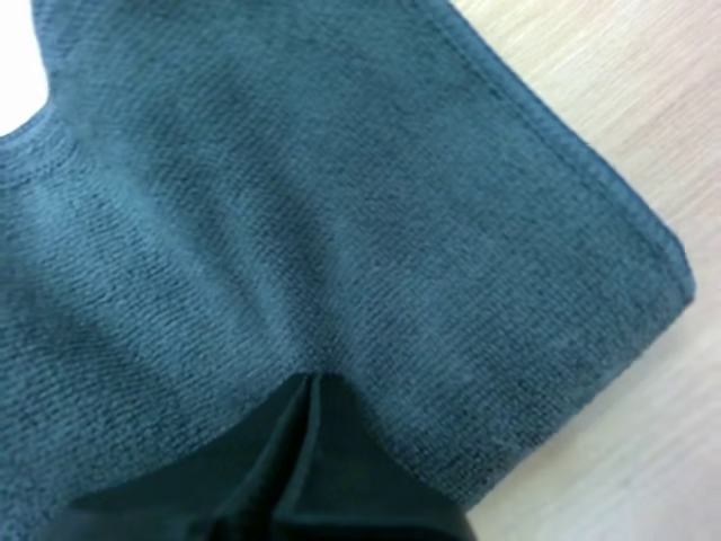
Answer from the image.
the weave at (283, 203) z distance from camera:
12 cm.
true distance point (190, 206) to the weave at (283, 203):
3 cm.
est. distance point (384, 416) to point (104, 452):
7 cm.
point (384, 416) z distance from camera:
11 cm.
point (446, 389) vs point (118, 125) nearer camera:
Point (446, 389).
